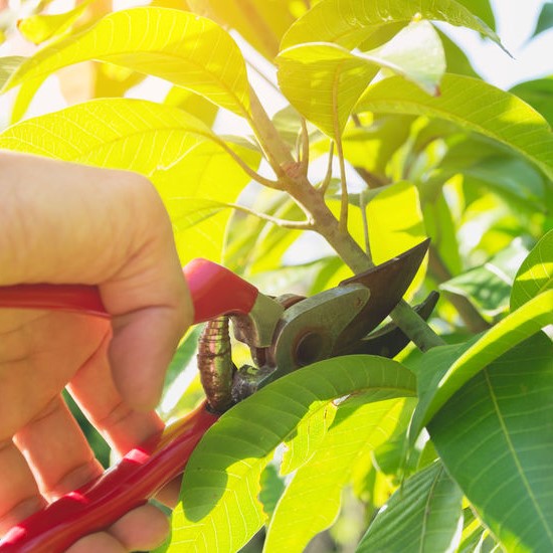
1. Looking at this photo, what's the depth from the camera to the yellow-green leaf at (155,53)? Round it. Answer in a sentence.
Looking through the camera, the yellow-green leaf at (155,53) is about 0.40 m away.
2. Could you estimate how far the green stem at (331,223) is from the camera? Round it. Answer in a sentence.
The green stem at (331,223) has a depth from the camera of 0.43 m.
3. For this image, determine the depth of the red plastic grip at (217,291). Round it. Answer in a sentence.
In camera coordinates, the red plastic grip at (217,291) has a depth of 0.40 m.
